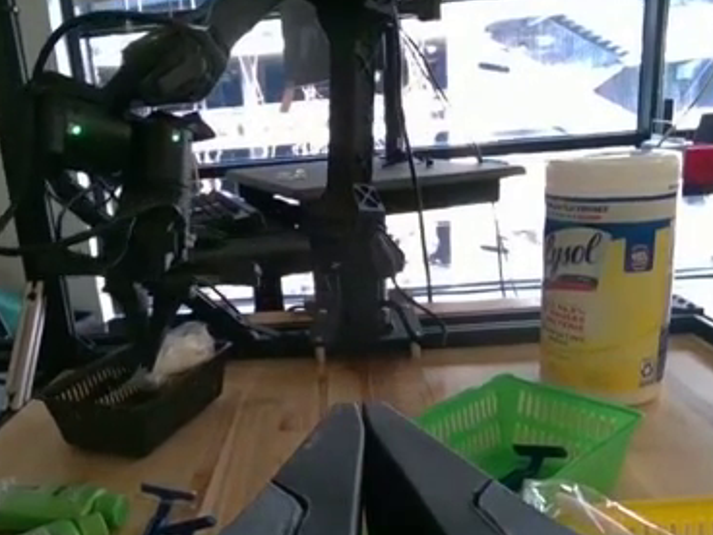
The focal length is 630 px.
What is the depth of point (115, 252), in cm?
51.2
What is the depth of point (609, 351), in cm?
53.5
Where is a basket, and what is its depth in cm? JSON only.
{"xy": [514, 411], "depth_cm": 49.0}
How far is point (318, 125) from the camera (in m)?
3.355
